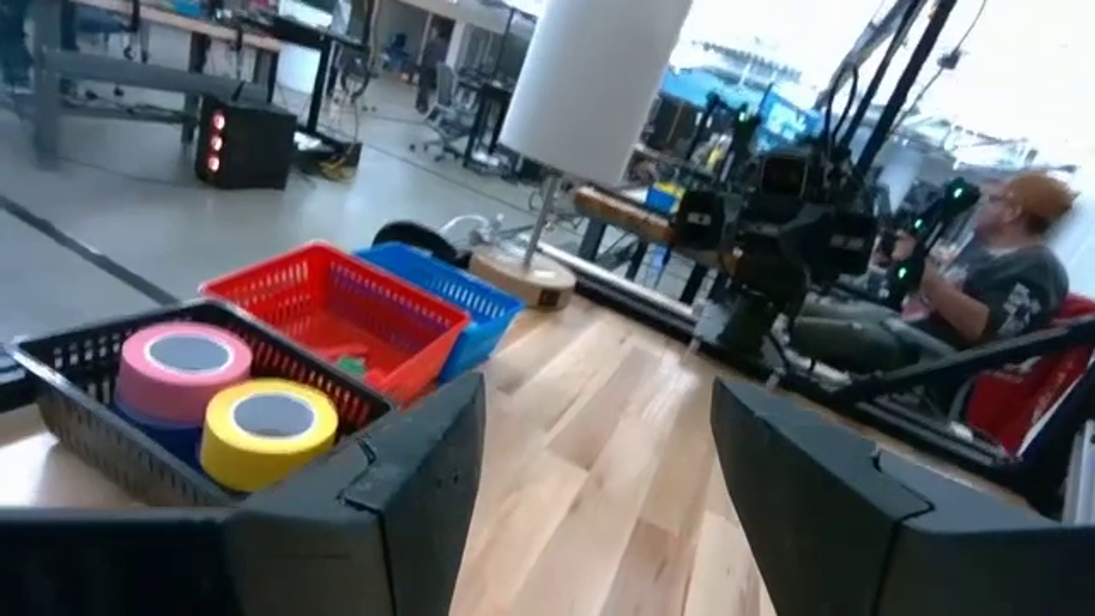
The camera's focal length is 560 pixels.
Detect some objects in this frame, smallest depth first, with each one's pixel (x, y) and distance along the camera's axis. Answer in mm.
1. yellow tape roll: [257, 433], 272 mm
2. pink tape roll: [171, 372], 282 mm
3. blue tape roll: [182, 440], 285 mm
4. black plastic basket: [72, 372], 293 mm
5. red plastic basket: [331, 302], 464 mm
6. blue plastic basket: [491, 310], 532 mm
7. white table lamp: [585, 91], 588 mm
8. office chair: [351, 76], 4842 mm
9. office chair: [396, 55], 4868 mm
10. office chair: [449, 120], 5212 mm

